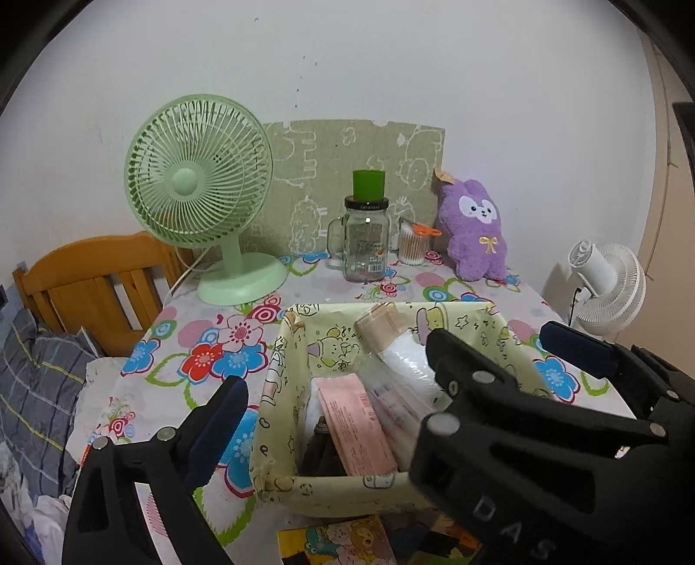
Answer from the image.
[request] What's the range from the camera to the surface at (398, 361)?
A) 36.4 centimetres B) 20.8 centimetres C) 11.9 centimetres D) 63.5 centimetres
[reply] B
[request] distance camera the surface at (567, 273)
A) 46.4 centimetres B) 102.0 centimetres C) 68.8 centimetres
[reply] C
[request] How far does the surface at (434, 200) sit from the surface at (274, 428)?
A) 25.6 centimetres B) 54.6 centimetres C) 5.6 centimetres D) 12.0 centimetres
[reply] B
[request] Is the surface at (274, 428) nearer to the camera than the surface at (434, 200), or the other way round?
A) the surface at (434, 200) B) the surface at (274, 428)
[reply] B
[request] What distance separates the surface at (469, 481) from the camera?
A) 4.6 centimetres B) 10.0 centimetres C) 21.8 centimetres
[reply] A
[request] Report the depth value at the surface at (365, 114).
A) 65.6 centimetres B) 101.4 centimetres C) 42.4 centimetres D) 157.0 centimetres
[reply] C
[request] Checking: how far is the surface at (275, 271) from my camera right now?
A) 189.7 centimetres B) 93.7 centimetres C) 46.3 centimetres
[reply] C
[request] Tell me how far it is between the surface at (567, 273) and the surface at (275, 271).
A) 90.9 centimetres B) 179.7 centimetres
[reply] A
